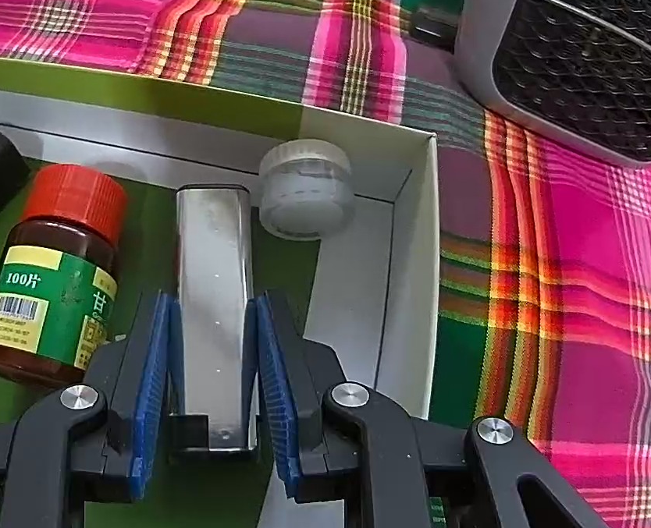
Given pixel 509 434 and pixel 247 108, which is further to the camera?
pixel 247 108

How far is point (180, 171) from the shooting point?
0.146 m

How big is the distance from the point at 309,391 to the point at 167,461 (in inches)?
2.12

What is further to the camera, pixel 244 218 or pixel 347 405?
pixel 244 218

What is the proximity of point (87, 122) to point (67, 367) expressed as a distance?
0.083 m

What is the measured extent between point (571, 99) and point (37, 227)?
182mm

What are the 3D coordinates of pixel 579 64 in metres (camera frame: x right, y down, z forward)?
(0.097, -0.065, 0.148)

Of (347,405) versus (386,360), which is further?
(386,360)

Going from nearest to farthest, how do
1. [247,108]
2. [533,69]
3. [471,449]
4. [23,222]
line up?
[471,449]
[23,222]
[247,108]
[533,69]

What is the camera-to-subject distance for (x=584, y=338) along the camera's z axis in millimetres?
152

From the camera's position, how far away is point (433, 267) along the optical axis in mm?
110

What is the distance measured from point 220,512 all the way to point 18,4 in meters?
0.226

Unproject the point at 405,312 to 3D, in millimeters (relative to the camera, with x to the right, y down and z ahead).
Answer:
(21, 13, 124)

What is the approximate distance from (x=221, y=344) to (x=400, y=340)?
0.045m

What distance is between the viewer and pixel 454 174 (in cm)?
16.9

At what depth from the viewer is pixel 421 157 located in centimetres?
13.2

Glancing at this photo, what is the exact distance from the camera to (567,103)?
0.529 feet

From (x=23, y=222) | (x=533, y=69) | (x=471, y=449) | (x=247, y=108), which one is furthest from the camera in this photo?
(x=533, y=69)

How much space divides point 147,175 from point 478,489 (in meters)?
0.128

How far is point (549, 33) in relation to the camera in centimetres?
14.2

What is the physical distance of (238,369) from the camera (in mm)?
116

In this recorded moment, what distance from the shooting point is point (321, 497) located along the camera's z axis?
75mm

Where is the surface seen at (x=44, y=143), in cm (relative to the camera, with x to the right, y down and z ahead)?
(-9.5, -4.0, 14.0)
